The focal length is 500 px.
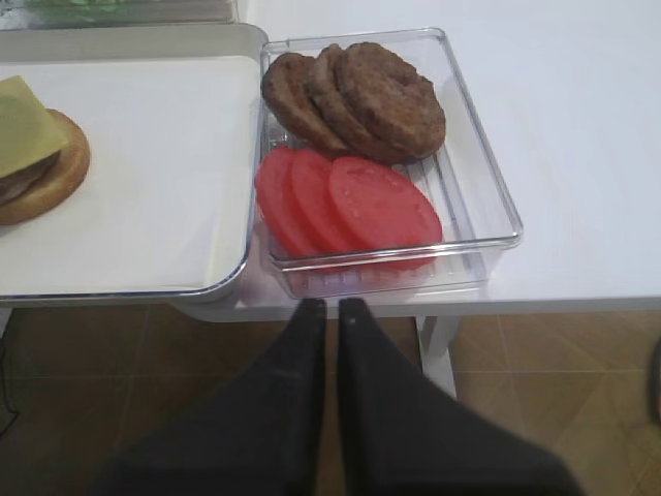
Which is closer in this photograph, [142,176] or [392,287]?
[392,287]

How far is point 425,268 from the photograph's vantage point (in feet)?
0.964

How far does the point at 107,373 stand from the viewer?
1.085 m

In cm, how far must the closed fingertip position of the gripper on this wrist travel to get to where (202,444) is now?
6.4

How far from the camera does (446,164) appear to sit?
14.18 inches

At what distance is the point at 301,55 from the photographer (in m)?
0.361

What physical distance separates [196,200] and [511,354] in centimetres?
90.5

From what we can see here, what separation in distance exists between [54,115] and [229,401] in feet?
1.193

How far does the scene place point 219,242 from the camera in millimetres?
326

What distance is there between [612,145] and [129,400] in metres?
1.010

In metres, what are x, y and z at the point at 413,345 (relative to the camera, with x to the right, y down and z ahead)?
(0.168, 0.237, 1.056)

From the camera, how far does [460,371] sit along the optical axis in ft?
3.433

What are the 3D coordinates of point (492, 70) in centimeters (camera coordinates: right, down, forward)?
(13.4, -13.6, 42.8)

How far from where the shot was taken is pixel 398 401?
0.072m

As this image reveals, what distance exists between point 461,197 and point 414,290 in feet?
0.261

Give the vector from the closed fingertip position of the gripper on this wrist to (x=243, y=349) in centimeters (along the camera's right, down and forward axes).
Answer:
(-19.5, 22.1, 97.5)

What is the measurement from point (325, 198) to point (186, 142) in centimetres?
14.4

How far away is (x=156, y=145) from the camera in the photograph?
0.381 m

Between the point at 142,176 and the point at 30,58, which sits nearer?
the point at 142,176

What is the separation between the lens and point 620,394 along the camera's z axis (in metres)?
1.021

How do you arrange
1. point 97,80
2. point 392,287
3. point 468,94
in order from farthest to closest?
1. point 97,80
2. point 468,94
3. point 392,287

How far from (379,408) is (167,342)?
3.720 ft

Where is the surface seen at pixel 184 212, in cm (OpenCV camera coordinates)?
(-10.1, -1.4, 34.1)

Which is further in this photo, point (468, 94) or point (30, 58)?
point (30, 58)

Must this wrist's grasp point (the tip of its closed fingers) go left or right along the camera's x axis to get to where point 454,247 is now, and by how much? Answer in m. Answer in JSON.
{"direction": "right", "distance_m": 0.064}

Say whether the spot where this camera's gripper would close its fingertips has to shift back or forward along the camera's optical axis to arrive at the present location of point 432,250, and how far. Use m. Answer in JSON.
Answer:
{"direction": "forward", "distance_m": 0.144}

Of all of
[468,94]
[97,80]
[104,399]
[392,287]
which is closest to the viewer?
[392,287]
